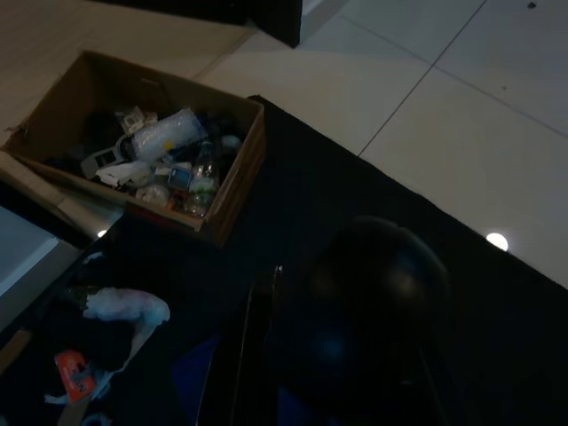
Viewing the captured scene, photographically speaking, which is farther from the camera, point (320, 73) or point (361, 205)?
point (320, 73)

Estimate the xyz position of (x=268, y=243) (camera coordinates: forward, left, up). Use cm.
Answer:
(69.7, 2.6, -6.5)

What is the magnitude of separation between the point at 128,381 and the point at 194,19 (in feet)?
2.890

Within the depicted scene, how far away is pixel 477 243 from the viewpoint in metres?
0.690

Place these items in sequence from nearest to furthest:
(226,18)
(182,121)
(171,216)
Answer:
(171,216)
(182,121)
(226,18)

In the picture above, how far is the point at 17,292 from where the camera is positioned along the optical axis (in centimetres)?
63.0

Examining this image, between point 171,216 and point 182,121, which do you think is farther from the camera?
point 182,121

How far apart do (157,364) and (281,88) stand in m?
0.650

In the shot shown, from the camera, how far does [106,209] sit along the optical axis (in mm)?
733

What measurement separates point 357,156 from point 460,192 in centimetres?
22.5

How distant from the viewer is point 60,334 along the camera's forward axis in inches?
24.99

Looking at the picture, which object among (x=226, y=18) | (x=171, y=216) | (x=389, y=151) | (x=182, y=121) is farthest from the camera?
(x=226, y=18)

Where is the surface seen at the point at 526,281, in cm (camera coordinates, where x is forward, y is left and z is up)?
(65.8, -45.6, -13.3)

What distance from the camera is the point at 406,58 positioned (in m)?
0.891

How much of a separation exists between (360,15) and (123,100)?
647 millimetres

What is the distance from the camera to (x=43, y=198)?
74.3 cm

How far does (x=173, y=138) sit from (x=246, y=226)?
219mm

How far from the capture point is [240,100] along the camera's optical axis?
65.6 centimetres

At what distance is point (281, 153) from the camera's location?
2.565ft

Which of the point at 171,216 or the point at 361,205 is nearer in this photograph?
the point at 171,216

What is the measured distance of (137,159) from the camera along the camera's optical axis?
68.4 cm

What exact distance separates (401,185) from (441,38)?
0.452 m

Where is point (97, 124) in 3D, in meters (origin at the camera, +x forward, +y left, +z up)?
(0.756, 0.391, 0.181)
